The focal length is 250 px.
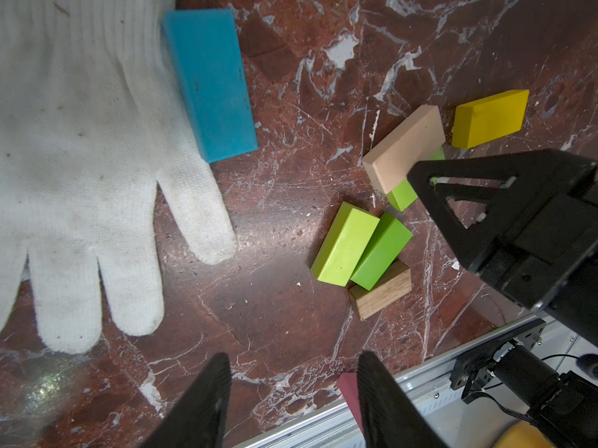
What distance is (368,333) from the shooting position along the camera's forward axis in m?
0.275

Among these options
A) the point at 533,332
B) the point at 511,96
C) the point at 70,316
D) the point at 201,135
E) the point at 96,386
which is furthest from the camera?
the point at 533,332

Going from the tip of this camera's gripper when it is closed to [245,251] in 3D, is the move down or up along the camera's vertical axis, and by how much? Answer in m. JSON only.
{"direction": "up", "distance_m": 0.032}

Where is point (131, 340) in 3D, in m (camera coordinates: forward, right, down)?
(0.173, -0.117, 0.076)

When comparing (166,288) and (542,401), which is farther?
(542,401)

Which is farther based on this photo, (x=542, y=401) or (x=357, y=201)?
(x=542, y=401)

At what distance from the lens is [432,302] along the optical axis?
0.301m

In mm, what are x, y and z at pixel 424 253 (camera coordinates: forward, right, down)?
(257, 126, 28)

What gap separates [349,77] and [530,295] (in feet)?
0.467

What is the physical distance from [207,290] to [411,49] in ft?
0.685

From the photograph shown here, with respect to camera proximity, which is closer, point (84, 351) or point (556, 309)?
point (556, 309)

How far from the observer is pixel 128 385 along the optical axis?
18.6cm

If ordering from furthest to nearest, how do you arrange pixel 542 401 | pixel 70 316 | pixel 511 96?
pixel 542 401, pixel 511 96, pixel 70 316

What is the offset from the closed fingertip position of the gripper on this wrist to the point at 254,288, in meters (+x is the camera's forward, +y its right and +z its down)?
(0.100, -0.033, -0.003)

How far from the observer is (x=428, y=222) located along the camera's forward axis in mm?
241

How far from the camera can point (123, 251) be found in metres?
0.142

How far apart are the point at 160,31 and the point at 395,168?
157mm

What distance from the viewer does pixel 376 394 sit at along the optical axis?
75 millimetres

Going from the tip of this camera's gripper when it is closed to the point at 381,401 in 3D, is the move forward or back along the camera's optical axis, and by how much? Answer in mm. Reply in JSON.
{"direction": "back", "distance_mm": 24}

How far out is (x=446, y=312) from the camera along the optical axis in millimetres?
321

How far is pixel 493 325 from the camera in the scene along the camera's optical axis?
1.294 feet

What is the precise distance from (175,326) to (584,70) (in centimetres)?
41.8

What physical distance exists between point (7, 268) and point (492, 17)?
33.2 cm

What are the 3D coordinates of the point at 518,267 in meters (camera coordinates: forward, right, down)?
(0.113, 0.097, 0.018)

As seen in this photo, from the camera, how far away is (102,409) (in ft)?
0.608

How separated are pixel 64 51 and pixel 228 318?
0.563ft

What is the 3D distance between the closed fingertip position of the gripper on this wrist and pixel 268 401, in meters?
0.202
